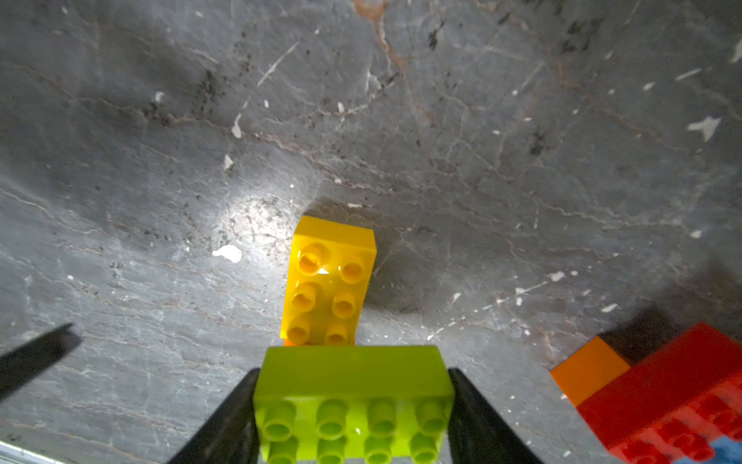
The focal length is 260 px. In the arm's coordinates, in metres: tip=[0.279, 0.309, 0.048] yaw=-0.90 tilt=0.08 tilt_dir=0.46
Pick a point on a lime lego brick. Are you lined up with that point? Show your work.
Lime lego brick: pixel (344, 401)
Spot straight below the gripper: (360, 381)
Error right in the picture: about -0.005 m
Error up in the picture: about 0.003 m
Picture right, in the arm's axes = (cos(yaw), sin(yaw)) = (cos(-0.90), sin(-0.90)) = (0.622, -0.783)
Picture up, in the arm's axes = (-sin(yaw), cos(yaw)) = (0.783, 0.622)
Move = error right * picture right + error up * picture up = -0.005 * (0.622, -0.783) + 0.003 * (0.783, 0.622) = (-0.001, 0.006) m
New position = tip + move = (0.279, 0.309) + (-0.001, 0.006) = (0.278, 0.315) m
Length of the move = sqrt((-0.001)^2 + 0.006^2) = 0.006 m
Lined up (within 0.02 m)? 0.006 < 0.02, so yes
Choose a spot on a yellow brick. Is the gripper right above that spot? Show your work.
Yellow brick: pixel (333, 250)
Spot straight below the gripper: (360, 381)
Error right in the picture: about -0.010 m
Error up in the picture: about 0.039 m
Picture right, in the arm's axes = (cos(yaw), sin(yaw)) = (cos(-0.90), sin(-0.90)) = (0.622, -0.783)
Picture up, in the arm's axes = (-sin(yaw), cos(yaw)) = (0.783, 0.622)
Move = error right * picture right + error up * picture up = -0.010 * (0.622, -0.783) + 0.039 * (0.783, 0.622) = (0.024, 0.032) m
New position = tip + move = (0.279, 0.309) + (0.024, 0.032) = (0.303, 0.341) m
Length of the move = sqrt(0.024^2 + 0.032^2) = 0.040 m
Lined up (within 0.02 m)? 0.040 >= 0.02, so no
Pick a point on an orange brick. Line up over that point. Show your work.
Orange brick: pixel (596, 364)
Spot straight below the gripper: (360, 381)
Error right in the picture: about 0.123 m
Error up in the picture: about -0.026 m, ignoring height (the point only appears above the landing spot because of the viewpoint)
Picture right, in the arm's axes = (cos(yaw), sin(yaw)) = (cos(-0.90), sin(-0.90)) = (0.622, -0.783)
Picture up, in the arm's axes = (-sin(yaw), cos(yaw)) = (0.783, 0.622)
Move = error right * picture right + error up * picture up = 0.123 * (0.622, -0.783) + (-0.026) * (0.783, 0.622) = (0.056, -0.112) m
New position = tip + move = (0.279, 0.309) + (0.056, -0.112) = (0.335, 0.197) m
Length of the move = sqrt(0.056^2 + (-0.112)^2) = 0.125 m
Lined up already (within 0.02 m)? 0.125 >= 0.02, so no
